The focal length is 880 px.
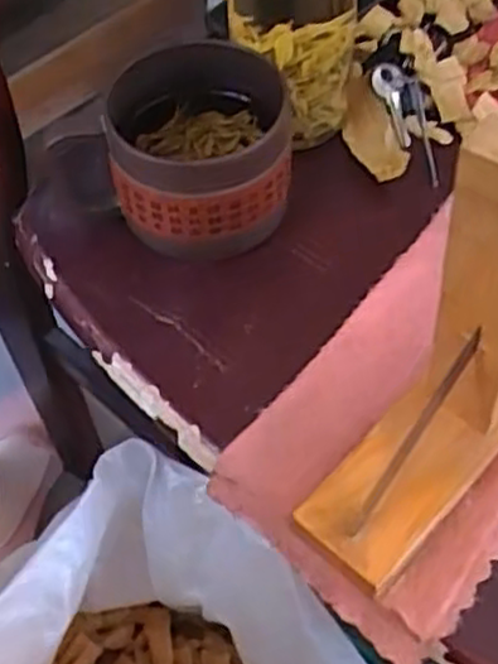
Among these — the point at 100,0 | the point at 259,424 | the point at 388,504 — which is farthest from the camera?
the point at 100,0

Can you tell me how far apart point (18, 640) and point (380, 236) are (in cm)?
29.0

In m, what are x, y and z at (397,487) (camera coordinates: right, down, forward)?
(0.062, 0.065, 0.378)

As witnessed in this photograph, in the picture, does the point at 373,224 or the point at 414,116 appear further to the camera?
the point at 414,116

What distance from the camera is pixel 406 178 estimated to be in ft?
1.624

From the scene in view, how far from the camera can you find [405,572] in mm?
382

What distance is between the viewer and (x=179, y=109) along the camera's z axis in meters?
0.498

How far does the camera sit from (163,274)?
1.577 ft

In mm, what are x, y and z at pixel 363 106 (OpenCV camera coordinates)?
(69, -135, 526)

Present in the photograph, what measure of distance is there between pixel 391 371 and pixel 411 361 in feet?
0.038

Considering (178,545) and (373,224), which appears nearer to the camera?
(373,224)

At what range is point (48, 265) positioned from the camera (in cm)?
48.4

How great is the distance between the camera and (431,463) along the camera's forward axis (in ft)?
1.274

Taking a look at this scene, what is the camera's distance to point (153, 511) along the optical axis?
22.14 inches

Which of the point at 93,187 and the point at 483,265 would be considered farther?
the point at 93,187

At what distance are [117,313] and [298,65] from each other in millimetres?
170

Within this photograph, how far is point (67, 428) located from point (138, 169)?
43.6cm

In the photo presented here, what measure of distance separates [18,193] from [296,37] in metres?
0.185

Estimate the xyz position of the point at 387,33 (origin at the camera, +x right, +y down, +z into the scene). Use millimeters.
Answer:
(92, -197, 575)

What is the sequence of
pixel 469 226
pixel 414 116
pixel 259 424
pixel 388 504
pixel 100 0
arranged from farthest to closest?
pixel 100 0, pixel 414 116, pixel 259 424, pixel 388 504, pixel 469 226

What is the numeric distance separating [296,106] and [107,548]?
306 millimetres

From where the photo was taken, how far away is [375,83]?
0.521 m

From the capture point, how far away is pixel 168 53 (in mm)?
469
